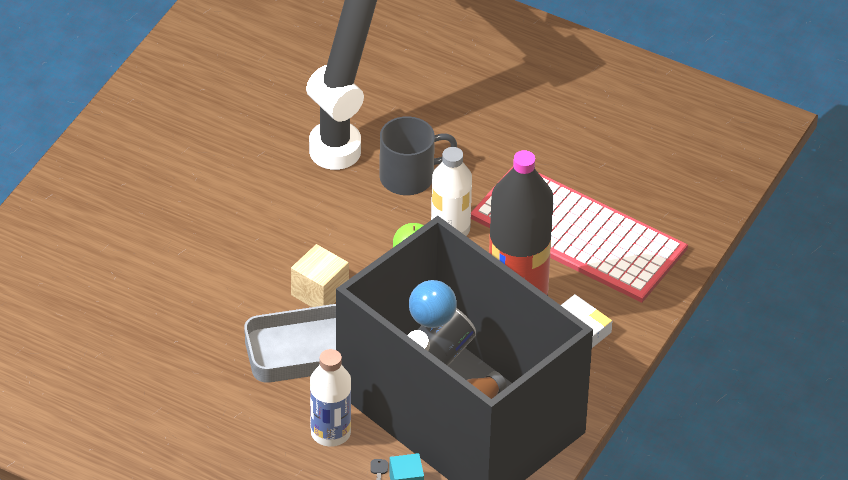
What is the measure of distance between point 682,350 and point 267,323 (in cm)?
106.2

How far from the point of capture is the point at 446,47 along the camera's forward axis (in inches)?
223.97

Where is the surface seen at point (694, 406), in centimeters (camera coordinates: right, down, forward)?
(44.6, 27.5, 602.0)

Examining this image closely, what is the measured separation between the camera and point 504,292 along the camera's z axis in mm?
5098

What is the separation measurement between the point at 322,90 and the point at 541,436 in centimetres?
68.3

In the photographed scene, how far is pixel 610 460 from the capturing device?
593.8cm

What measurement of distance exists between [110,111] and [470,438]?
931mm

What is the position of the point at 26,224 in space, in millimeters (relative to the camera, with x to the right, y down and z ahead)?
(-590, -23, 5417)

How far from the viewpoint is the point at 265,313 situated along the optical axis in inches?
208.79

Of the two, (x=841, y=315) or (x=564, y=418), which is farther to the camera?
(x=841, y=315)

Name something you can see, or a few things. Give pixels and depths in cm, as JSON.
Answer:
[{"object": "cube", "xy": [318, 277], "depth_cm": 527.2}, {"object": "bottle", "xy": [523, 221], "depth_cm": 512.2}]

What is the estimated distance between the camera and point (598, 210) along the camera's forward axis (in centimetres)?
543.1

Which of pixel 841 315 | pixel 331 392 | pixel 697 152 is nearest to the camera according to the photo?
pixel 331 392

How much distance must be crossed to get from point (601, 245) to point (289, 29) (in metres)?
0.665

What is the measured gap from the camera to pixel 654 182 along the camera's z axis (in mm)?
5496

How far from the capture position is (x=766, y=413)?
601.2cm

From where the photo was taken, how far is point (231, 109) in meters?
5.588

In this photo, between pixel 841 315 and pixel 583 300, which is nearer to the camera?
pixel 583 300
